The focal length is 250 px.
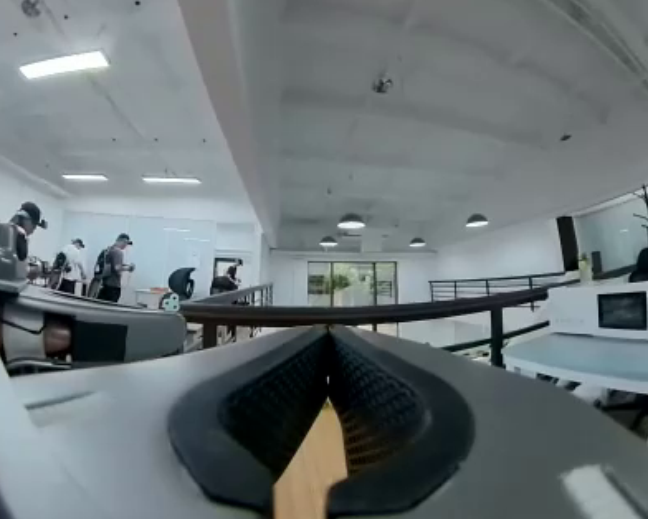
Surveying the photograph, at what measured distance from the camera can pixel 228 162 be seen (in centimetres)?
511.8

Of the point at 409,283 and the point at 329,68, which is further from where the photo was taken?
the point at 409,283

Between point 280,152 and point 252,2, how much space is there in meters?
3.724

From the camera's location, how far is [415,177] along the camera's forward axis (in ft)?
17.415

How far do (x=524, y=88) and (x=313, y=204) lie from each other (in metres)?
5.556

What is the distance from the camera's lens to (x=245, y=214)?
5440mm

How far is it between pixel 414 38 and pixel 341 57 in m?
0.881

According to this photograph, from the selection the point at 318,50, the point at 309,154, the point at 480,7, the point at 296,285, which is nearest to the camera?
the point at 480,7

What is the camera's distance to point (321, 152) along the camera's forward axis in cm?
458.7

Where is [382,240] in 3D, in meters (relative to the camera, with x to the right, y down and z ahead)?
(1.833, -0.569, 7.678)

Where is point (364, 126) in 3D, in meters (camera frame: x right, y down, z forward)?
(0.674, -2.199, 3.721)

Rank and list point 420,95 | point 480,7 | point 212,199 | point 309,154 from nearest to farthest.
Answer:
point 480,7 < point 420,95 < point 309,154 < point 212,199

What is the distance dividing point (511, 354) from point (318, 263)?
21.194ft

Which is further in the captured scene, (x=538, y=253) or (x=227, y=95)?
(x=538, y=253)

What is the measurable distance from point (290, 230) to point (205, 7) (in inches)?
269.24

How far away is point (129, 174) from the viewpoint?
16.181ft

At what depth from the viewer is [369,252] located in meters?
7.410

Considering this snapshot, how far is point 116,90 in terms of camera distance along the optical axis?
261.7cm

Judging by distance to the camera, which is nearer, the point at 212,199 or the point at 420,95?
the point at 420,95

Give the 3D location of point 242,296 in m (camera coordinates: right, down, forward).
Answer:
(-0.815, 0.385, 2.484)

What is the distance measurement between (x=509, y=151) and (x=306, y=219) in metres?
5.649

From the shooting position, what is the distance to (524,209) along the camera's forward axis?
15.939 feet

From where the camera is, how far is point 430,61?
7.465 ft
